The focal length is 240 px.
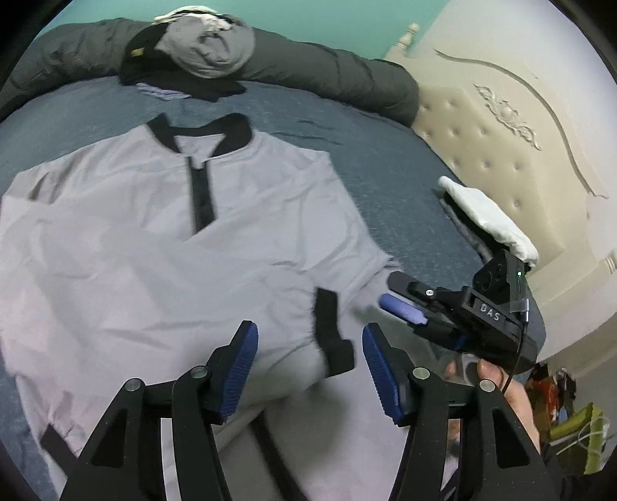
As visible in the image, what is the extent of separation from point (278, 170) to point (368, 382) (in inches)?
11.96

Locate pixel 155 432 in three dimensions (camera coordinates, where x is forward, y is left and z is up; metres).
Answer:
(0.049, 0.051, -0.058)

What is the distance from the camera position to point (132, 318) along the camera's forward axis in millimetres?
156

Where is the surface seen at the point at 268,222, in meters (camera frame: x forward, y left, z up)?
(0.265, 0.046, 0.042)

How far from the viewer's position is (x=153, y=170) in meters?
0.224

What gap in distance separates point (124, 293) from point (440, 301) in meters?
0.270

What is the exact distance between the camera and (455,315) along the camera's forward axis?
6.20 inches

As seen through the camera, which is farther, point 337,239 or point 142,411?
point 337,239

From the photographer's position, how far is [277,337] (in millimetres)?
203

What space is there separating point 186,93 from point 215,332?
0.539 meters

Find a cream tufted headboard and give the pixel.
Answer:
(501, 127)

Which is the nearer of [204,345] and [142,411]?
[142,411]

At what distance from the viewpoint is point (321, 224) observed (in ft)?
0.989

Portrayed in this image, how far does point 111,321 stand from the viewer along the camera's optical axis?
0.144 metres

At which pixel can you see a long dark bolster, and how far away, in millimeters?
(327, 73), 640 millimeters

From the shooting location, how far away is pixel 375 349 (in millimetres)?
92

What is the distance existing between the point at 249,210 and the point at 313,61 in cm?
72.6

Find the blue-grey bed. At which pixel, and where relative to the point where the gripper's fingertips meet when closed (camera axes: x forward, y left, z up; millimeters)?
(385, 165), offset (436, -203, 280)

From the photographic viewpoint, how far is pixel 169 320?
0.571 feet

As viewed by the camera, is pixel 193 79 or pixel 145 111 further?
pixel 193 79
